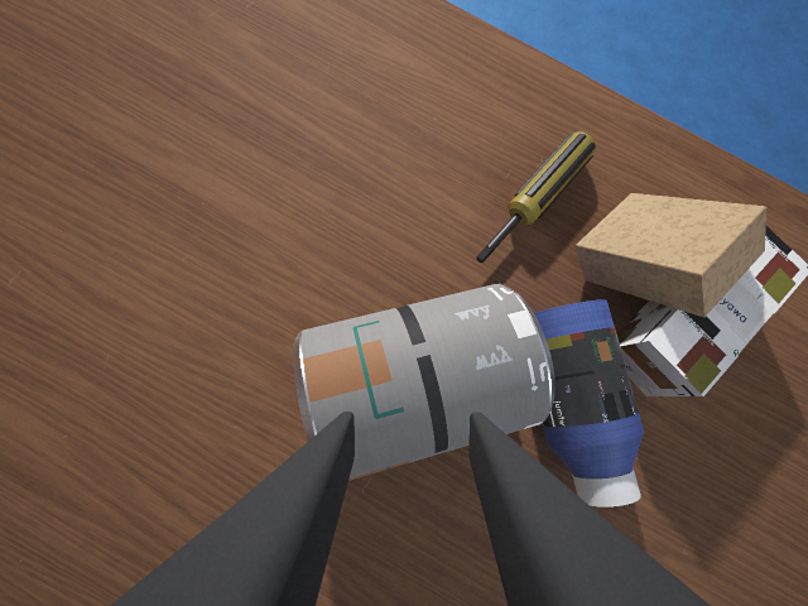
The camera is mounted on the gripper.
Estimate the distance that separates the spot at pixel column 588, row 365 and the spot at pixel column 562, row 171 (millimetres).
128 millimetres
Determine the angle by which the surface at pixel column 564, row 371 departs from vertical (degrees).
50 deg
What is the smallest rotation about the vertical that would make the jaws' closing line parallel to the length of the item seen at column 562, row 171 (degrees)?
49 deg
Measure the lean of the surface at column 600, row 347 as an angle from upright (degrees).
83 deg
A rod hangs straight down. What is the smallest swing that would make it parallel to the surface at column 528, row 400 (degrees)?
54 deg
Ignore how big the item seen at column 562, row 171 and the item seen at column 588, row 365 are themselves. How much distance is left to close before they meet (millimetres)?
41 millimetres
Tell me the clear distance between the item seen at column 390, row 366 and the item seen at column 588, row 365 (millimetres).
7 millimetres
